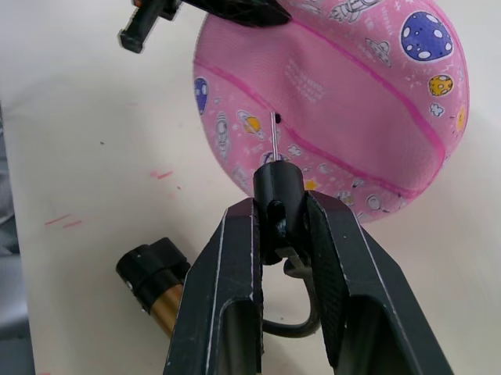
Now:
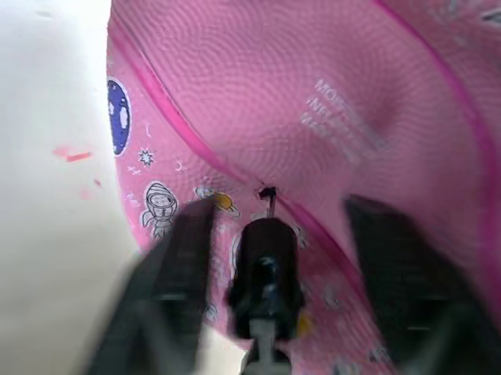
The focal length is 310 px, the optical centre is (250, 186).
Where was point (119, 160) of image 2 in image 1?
[208, 128]
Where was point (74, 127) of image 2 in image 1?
[160, 159]
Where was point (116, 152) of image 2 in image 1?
[206, 125]
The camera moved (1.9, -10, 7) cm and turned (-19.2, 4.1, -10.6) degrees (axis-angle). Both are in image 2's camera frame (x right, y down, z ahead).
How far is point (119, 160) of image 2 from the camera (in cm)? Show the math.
In image 1: (208, 128)
Lens distortion: small
With the camera's turn undone = (208, 128) rotated by (19.2, -4.1, 10.6) degrees = (201, -3)
Parallax in y = -3 - 160 = -163 px
Pixels from centre = -3 - 186 = -189 px
Depth = (focal length * move down - pixels from centre * move ahead) / parallax = (310 * (-10) - (-189) * 7) / (-163) = (-3100 - (-1323)) / (-163) = -1777 / (-163) = 10.9 cm
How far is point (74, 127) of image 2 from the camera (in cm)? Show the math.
In image 1: (160, 159)
Lens distortion: small
With the camera's turn undone = (160, 159) rotated by (19.2, -4.1, 10.6) degrees = (142, 24)
Parallax in y = 24 - 127 = -103 px
Pixels from centre = 24 - 186 = -162 px
Depth = (focal length * move down - pixels from centre * move ahead) / parallax = (310 * (-10) - (-162) * 7) / (-103) = (-3100 - (-1134)) / (-103) = -1966 / (-103) = 19.1 cm
